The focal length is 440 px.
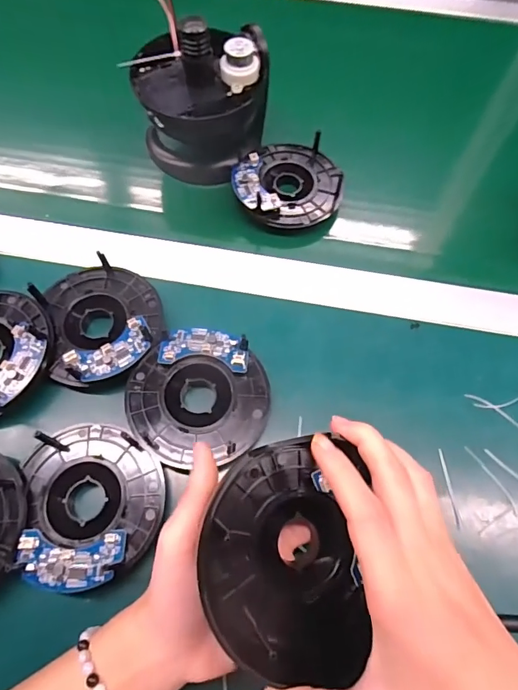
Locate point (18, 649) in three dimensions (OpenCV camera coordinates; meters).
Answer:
(-0.148, 0.188, 0.271)

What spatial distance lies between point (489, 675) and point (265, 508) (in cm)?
11.7

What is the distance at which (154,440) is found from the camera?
0.306 m

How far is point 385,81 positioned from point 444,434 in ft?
2.460

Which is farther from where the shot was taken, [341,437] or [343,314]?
[343,314]

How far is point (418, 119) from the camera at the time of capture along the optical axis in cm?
84.4

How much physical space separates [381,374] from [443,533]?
0.156 metres

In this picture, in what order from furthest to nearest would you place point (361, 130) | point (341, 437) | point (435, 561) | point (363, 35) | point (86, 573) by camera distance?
point (361, 130), point (363, 35), point (86, 573), point (341, 437), point (435, 561)

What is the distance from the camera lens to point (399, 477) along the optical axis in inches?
8.40

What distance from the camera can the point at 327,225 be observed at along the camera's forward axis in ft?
1.402

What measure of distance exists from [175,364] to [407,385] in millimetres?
180

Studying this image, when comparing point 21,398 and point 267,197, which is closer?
point 21,398

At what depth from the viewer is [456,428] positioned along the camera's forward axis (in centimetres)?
33.0

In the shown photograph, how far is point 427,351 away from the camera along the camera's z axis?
355 mm

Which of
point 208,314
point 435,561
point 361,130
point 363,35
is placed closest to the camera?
point 435,561

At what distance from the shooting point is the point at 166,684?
22.7 centimetres

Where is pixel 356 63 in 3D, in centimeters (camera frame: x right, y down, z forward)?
(18.0, -52.1, 81.4)

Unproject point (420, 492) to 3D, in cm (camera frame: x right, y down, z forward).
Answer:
(7.8, 7.2, 21.4)

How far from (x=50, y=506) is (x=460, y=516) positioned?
11.08 inches

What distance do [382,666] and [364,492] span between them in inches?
2.70

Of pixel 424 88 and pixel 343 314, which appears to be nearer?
pixel 343 314

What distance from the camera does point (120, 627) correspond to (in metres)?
0.229

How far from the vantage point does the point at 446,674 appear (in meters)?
0.171
